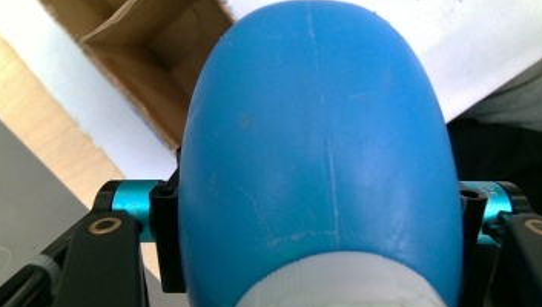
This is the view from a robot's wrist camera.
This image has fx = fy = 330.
How far is the bottle at pixel (317, 140) from where the picture was taken? (Unit: cm)
Answer:
6.6
Is the surface at (456, 141) nearer to the camera than the surface at (247, 289), or the other way round?
Answer:
surface at (247, 289)
Is the surface at (80, 75) or is the surface at (401, 115) the farther one from the camera?
Answer:
surface at (80, 75)
